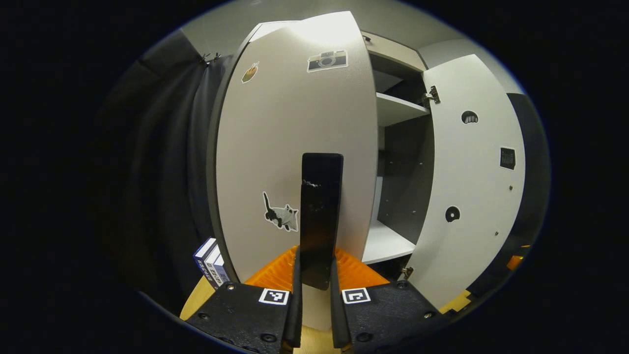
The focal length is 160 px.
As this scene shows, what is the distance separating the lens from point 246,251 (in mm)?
150

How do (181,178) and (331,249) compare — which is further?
(181,178)

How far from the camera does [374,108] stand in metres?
0.114

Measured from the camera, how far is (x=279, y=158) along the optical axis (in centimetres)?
13.3

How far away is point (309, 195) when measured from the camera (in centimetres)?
9.8

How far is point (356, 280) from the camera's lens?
3.03 inches

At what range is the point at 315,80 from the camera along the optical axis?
12.2cm

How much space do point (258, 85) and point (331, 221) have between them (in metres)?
0.160

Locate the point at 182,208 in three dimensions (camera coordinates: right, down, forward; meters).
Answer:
(-0.550, 0.140, 0.468)

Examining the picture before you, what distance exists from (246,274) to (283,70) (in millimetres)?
278

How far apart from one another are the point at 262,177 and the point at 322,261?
9.6 cm

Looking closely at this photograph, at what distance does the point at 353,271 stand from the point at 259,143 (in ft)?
0.463

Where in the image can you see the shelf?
[398, 108]

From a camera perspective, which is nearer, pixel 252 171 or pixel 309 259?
pixel 309 259

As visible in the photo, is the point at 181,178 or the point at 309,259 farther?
the point at 181,178

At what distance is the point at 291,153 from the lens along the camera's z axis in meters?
0.131

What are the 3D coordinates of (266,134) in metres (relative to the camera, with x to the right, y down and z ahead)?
(-0.044, -0.045, 0.133)

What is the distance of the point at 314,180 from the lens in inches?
3.78
